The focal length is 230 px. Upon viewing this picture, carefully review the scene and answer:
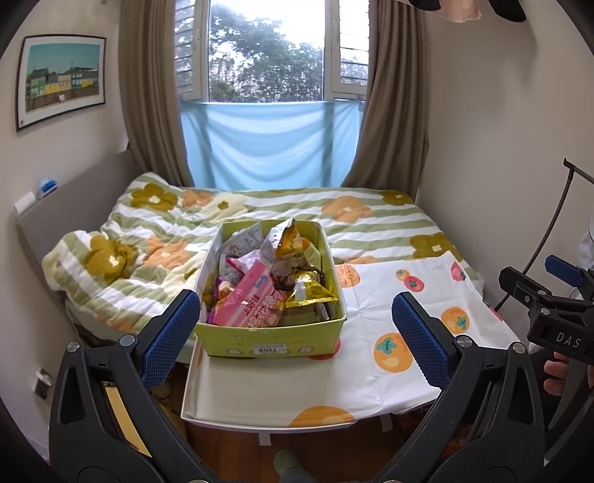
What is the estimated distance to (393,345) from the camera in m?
0.395

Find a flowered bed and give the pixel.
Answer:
(260, 219)

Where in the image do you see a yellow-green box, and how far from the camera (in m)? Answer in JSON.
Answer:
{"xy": [273, 336], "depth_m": 0.321}

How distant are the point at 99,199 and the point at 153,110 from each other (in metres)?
0.685

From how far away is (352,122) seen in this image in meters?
1.541

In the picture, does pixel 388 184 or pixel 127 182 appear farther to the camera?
pixel 388 184

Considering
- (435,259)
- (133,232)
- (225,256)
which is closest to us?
(225,256)

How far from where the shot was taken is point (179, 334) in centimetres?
8.5

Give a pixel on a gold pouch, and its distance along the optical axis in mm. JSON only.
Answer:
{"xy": [309, 292], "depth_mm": 376}

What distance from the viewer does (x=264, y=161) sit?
64.91 inches

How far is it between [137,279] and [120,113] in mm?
1249

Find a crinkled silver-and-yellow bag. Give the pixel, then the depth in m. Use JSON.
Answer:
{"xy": [286, 240], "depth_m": 0.401}

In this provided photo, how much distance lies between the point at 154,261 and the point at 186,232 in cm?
27.1

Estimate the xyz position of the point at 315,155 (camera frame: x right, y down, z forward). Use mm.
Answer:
(141, -543, 1656)

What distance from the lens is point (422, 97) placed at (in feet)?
4.011

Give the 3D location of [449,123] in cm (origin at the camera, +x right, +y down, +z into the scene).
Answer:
(93.8, -64.2, 106.5)

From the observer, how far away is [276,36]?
119.1 cm

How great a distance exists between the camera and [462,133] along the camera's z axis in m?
0.966

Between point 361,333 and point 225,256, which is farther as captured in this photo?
point 225,256

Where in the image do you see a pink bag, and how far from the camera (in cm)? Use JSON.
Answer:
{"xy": [250, 307], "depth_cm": 33.4}

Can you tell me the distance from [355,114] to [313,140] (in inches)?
14.88

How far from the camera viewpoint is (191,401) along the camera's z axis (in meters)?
0.280
